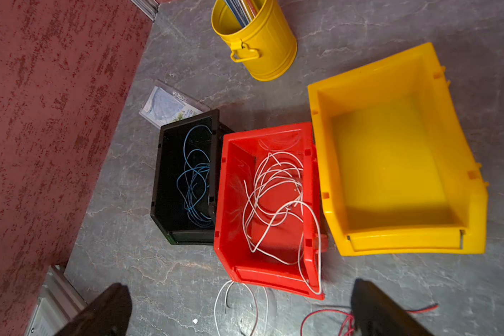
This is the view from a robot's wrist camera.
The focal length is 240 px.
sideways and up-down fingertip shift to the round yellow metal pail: right 3 cm; up 7 cm
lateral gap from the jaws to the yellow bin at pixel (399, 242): right 16 cm
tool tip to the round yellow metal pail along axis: 31 cm
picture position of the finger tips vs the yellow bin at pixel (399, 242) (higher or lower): lower
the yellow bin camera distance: 24 cm
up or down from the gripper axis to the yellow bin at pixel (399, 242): down
